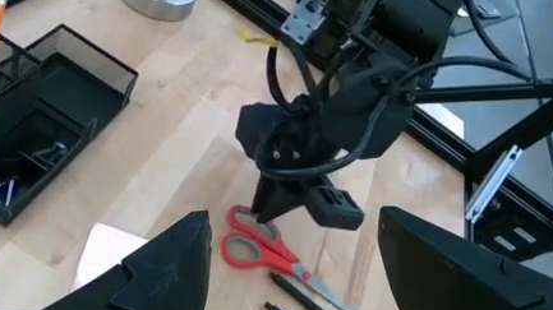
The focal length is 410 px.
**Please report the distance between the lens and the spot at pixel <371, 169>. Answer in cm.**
~66.9 cm

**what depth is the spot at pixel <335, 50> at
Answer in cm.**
~74.4 cm

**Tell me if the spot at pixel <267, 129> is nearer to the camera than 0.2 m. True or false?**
false

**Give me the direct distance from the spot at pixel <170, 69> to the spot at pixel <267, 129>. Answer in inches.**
~10.2 in

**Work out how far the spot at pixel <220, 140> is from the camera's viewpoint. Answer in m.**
~0.537 m

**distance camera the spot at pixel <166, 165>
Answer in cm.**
~47.4 cm

